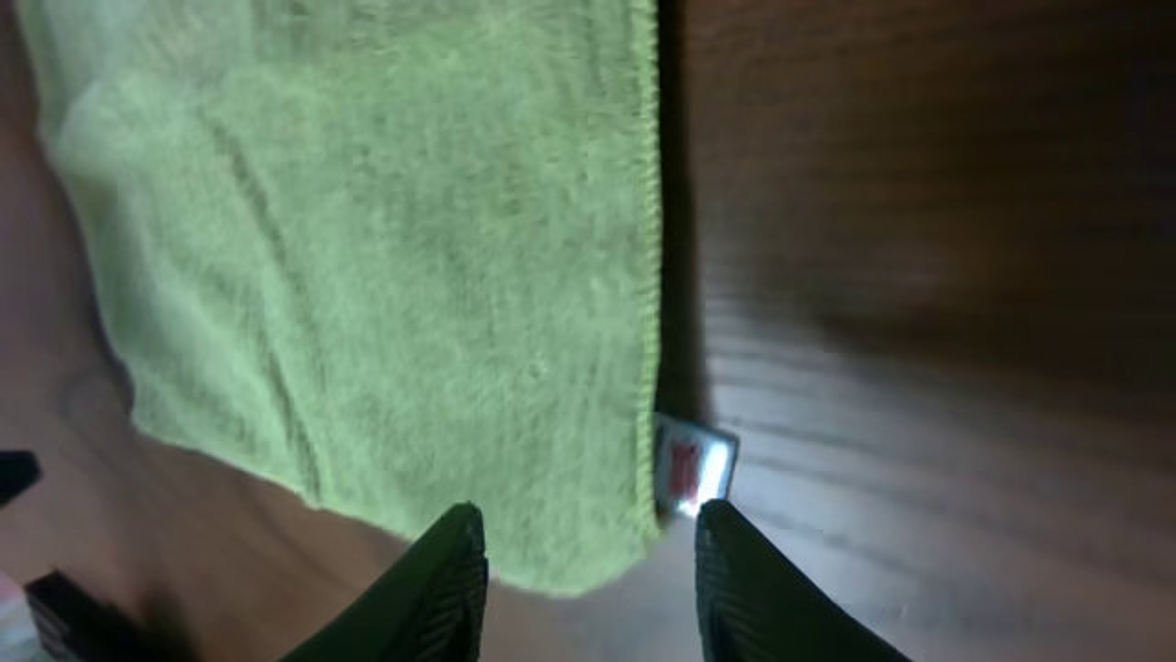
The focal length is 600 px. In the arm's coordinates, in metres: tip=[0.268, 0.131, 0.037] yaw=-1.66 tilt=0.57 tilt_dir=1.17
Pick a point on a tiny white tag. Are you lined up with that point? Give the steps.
Tiny white tag: at (693, 458)
Where the gripper would land: (700, 430)
Offset right in the picture ≈ -0.001 m
Offset up in the picture ≈ -0.007 m
Picture right, in the arm's axes = (cos(yaw), sin(yaw)) = (cos(-1.66), sin(-1.66)) = (-0.089, -0.996)
Picture up, in the arm's axes = (-sin(yaw), cos(yaw)) = (0.996, -0.089)
Move = offset right * picture right + offset up * picture up = -0.001 * (-0.089, -0.996) + (-0.007) * (0.996, -0.089) = (-0.007, 0.002) m
Target = tip + move = (0.268, 0.131) + (-0.007, 0.002) = (0.261, 0.133) m
Length of the move = sqrt((-0.007)^2 + 0.002^2) = 0.007 m
Lined up (within 0.02 m)? 0.007 < 0.02, so yes
